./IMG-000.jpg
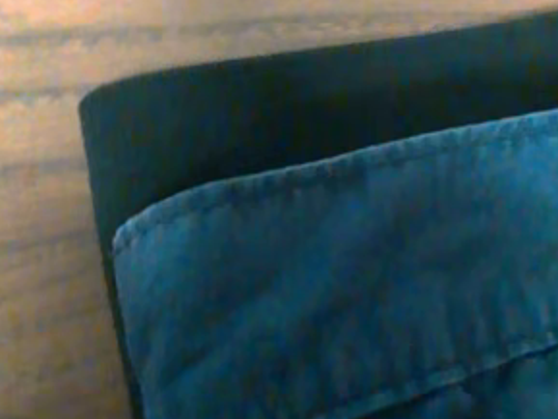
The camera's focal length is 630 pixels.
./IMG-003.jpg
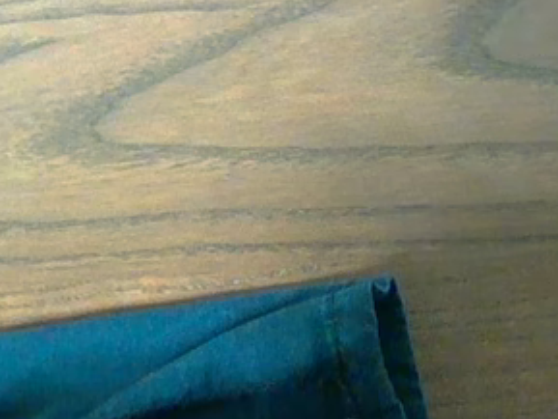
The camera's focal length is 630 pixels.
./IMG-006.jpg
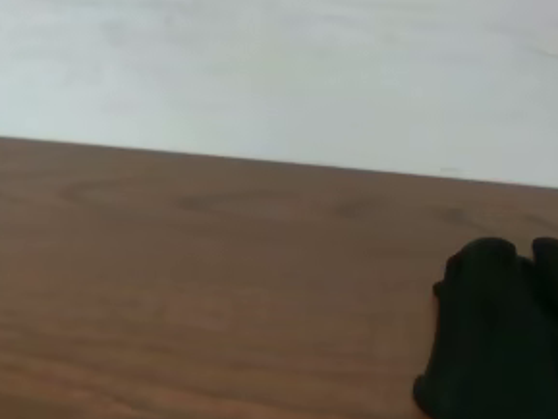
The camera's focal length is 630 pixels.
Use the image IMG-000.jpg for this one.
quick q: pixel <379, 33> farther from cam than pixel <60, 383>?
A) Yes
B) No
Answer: A
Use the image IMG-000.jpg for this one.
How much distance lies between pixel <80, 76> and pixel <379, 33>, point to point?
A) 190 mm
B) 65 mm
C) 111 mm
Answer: B
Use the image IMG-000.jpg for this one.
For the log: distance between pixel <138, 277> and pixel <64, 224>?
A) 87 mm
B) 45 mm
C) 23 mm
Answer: C
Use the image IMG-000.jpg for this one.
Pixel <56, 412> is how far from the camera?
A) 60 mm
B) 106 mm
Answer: B
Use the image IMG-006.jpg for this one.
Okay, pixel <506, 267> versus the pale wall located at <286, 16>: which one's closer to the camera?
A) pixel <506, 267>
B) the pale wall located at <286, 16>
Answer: A
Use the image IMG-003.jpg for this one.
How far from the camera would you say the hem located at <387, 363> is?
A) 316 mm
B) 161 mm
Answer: B
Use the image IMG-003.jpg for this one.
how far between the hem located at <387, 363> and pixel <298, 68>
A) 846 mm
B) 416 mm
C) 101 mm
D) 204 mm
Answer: C
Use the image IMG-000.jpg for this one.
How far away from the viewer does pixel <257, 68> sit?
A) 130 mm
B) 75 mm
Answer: A
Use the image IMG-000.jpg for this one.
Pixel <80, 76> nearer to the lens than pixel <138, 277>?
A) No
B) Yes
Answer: A
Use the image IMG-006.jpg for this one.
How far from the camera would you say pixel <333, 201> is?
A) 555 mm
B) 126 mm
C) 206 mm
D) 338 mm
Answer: A
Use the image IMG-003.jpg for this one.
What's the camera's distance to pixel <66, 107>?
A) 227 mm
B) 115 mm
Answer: A
